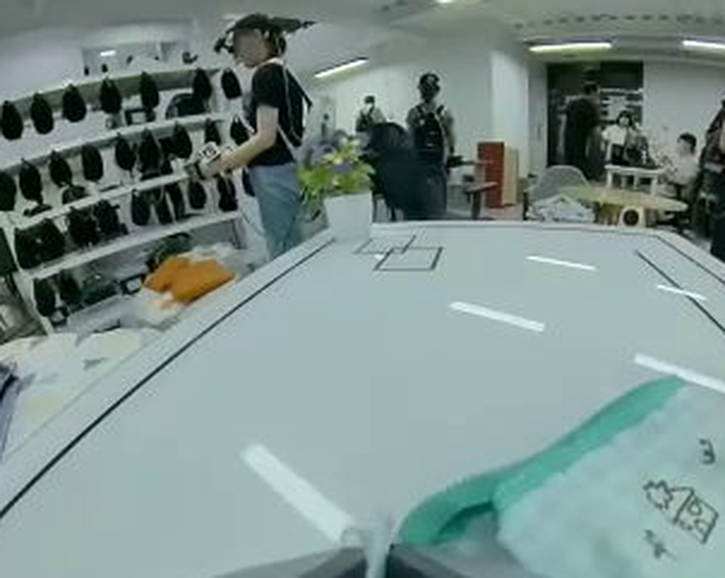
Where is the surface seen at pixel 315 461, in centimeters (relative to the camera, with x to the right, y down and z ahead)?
(-2.2, 7.9, 15.4)

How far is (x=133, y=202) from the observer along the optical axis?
248.1 centimetres

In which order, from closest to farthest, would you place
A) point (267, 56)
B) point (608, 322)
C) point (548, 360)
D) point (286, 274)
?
point (548, 360) → point (608, 322) → point (286, 274) → point (267, 56)

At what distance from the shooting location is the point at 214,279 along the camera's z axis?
2377mm

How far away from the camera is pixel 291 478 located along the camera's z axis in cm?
14.6

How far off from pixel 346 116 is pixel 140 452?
5861 millimetres

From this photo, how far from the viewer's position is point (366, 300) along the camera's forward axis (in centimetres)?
33.0

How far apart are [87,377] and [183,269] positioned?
83.93 inches

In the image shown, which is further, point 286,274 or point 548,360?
point 286,274

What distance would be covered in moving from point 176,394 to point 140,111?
3.095 meters

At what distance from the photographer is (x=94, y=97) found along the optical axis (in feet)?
7.145

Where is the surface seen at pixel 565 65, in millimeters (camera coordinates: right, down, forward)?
(2963, -3514, 4878)

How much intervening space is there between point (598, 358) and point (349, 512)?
0.609ft

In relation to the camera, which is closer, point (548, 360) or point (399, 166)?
point (548, 360)

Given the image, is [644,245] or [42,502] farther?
[644,245]

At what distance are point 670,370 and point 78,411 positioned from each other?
1.323ft

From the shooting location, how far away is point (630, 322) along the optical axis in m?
0.246

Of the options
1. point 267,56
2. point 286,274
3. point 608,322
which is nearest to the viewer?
point 608,322

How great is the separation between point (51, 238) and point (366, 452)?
286.5 centimetres

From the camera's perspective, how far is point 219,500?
0.136 metres

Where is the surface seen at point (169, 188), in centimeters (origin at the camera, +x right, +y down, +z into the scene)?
(-154.8, -86.5, 281.3)

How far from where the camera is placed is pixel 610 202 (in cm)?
134.2

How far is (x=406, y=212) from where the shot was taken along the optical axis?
2141mm
